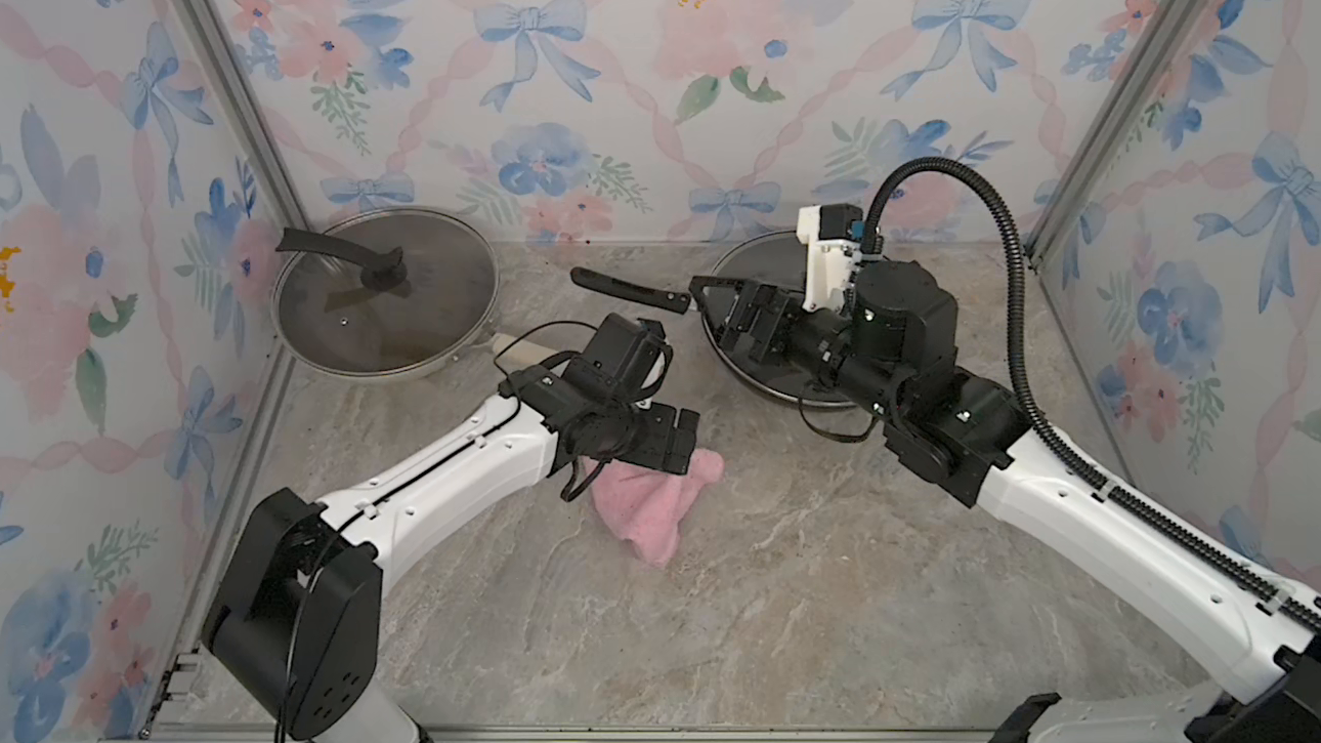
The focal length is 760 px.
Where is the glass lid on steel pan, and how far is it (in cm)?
(368, 289), 103.7 cm
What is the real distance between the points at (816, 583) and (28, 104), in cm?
93.0
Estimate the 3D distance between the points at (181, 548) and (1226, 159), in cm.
133.0
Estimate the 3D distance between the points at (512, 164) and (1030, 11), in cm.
72.6
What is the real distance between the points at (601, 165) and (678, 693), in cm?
72.7
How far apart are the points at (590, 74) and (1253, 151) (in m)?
0.785
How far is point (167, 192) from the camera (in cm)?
90.6
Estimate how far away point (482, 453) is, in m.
0.546
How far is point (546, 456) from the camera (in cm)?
58.4
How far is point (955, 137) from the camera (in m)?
1.116
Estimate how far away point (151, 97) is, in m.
0.876
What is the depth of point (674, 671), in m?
0.835
